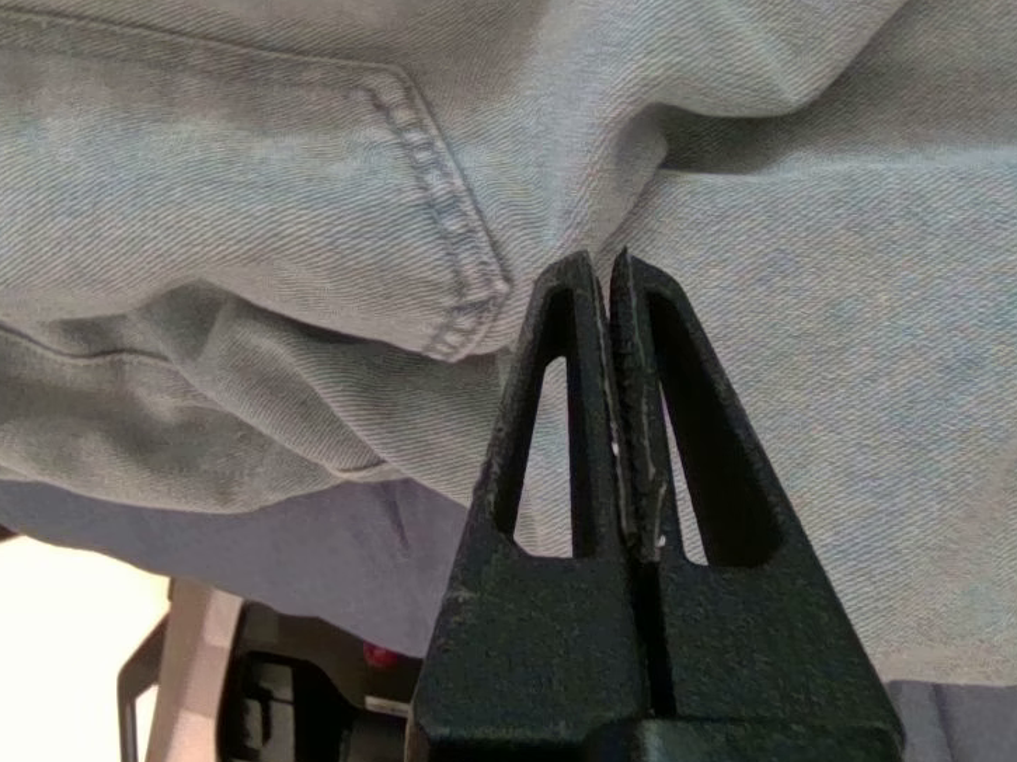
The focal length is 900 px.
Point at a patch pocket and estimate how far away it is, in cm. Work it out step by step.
Location: (131, 164)
Opposite edges: (186, 287), (208, 41)
Apparent size = √((208 - 186)² + (287 - 41)²) = 247 px
Physical size ≈ 6.3 cm
Depth = focal length × physical size / apparent size = 900 × 6.3 / 247 = 23.0 cm
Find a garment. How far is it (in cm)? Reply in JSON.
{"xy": [953, 66], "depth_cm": 19.7}
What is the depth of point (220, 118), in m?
0.228
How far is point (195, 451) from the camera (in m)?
0.290
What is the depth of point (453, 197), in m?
0.213
